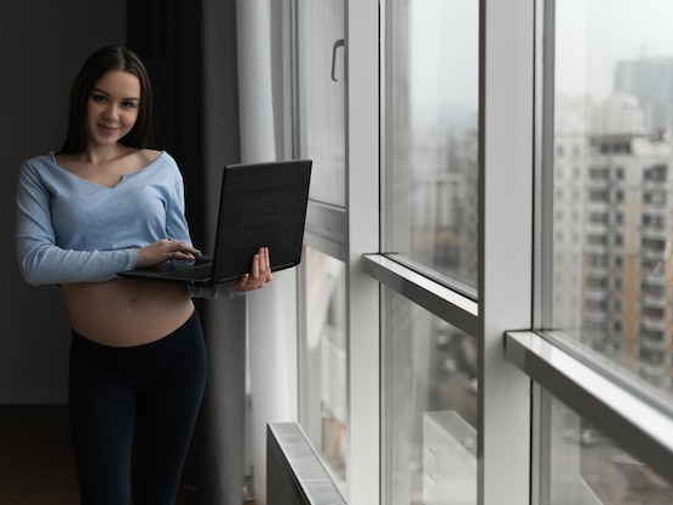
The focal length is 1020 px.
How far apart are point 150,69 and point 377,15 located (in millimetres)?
1579

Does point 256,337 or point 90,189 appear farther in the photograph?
point 256,337

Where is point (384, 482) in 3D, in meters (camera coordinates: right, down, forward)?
(0.12, 0.59, 2.61)

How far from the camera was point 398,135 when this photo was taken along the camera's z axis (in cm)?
247

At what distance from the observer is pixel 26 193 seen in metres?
2.26

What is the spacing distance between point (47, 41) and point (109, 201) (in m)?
2.99

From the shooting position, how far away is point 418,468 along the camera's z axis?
229 centimetres

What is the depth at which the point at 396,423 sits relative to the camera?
252 cm

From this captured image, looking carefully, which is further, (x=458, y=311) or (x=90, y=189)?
(x=90, y=189)

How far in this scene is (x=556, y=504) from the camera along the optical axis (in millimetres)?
1564

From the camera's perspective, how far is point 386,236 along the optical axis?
8.48 ft

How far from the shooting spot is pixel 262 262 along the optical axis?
2.16m

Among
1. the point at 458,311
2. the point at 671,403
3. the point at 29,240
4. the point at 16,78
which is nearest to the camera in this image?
the point at 671,403

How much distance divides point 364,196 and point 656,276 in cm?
143

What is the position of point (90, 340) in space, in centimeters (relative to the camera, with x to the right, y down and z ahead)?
(-56, 20, 231)

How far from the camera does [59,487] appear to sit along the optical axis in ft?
12.7

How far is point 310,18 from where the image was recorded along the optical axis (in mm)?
3355

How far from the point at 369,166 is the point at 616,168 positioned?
1.32m

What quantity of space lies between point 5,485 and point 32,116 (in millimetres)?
1965

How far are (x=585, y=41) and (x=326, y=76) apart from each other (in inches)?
71.2

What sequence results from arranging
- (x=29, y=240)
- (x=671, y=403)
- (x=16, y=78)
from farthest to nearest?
(x=16, y=78) → (x=29, y=240) → (x=671, y=403)

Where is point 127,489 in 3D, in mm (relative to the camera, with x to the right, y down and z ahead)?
(-479, 545, 2325)

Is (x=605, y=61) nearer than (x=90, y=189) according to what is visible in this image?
Yes
